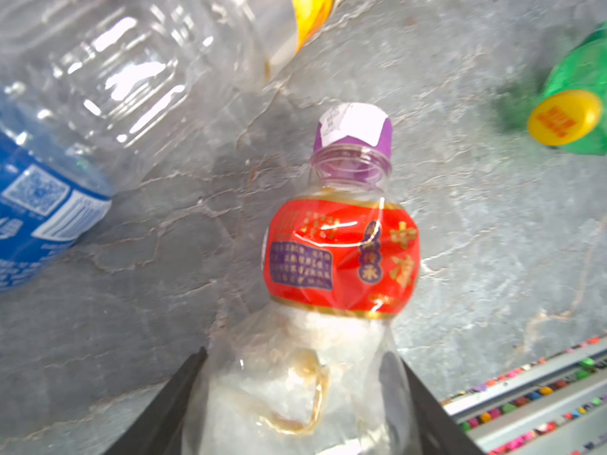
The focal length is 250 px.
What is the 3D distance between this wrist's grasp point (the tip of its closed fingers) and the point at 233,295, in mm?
59

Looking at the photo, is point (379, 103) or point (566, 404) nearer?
point (379, 103)

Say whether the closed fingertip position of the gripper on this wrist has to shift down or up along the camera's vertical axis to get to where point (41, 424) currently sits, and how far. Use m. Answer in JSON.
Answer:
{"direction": "down", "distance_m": 0.037}

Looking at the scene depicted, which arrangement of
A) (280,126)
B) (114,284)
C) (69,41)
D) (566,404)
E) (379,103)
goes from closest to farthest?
(69,41)
(114,284)
(280,126)
(379,103)
(566,404)

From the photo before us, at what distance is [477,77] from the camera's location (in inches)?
7.86

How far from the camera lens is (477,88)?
0.654ft

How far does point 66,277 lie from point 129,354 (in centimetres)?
4.7

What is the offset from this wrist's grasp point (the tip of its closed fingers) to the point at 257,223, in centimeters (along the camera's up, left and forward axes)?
(5.2, 2.0, 5.2)

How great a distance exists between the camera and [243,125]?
0.477ft

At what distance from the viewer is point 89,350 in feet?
0.395

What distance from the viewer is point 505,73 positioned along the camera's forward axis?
0.684 feet

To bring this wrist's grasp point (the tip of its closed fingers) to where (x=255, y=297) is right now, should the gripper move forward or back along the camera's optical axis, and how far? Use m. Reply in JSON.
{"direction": "forward", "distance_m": 0.051}

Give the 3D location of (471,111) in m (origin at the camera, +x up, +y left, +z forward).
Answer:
(0.081, -0.124, 0.197)

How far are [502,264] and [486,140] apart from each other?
0.289 feet

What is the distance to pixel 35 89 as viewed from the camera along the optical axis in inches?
2.72

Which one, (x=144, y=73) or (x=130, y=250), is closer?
(x=144, y=73)

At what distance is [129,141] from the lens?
0.292ft

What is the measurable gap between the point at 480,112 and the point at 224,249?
0.683 ft

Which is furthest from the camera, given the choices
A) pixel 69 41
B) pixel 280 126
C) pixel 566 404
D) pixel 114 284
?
pixel 566 404

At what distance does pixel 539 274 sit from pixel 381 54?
20.0 centimetres

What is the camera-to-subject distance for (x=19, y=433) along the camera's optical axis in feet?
0.366

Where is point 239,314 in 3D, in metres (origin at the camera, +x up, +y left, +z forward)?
(-0.046, 0.036, 0.143)

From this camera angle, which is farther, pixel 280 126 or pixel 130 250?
pixel 280 126

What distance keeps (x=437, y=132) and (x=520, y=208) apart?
0.092 m

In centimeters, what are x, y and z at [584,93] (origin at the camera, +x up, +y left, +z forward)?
(7.4, -16.5, 16.0)

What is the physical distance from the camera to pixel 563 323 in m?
0.222

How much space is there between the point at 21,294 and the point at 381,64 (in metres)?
0.235
